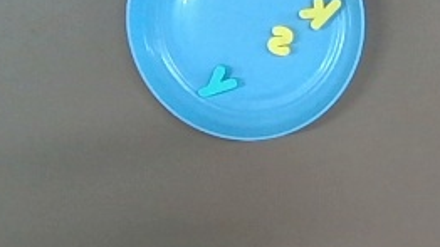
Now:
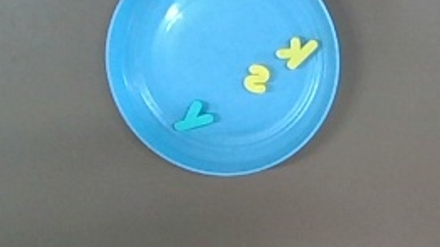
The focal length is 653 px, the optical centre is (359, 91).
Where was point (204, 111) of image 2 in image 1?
[227, 76]
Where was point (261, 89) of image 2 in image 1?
[285, 51]
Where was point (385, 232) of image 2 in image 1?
[415, 194]
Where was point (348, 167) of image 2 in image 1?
[376, 128]
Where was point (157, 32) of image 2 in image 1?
out of view
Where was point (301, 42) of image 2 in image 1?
[324, 2]
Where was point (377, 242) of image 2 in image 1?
[407, 204]
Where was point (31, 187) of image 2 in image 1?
[55, 160]
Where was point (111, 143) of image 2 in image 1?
[134, 112]
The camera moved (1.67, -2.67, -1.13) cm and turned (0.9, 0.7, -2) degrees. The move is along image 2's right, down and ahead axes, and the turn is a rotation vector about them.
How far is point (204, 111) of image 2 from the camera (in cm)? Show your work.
In image 1: (227, 76)
Lens distortion: small
Without the rotation = (227, 76) rotated by (-0.9, -0.7, 2) degrees = (219, 81)
Shift in y = 81 - 111 = -30 px
Pixels from centre = 81 - 91 = -10 px
Depth = (focal length * move down - pixels from centre * move ahead) / shift = (653 * (-2.67) - (-10) * (-1.13)) / (-30) = (-1743.51 - 11.3) / (-30) = -1754.81 / (-30) = 58.5 cm
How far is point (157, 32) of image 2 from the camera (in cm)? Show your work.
In image 1: out of view, so can't triangulate
Depth by eye: about 56.3 cm
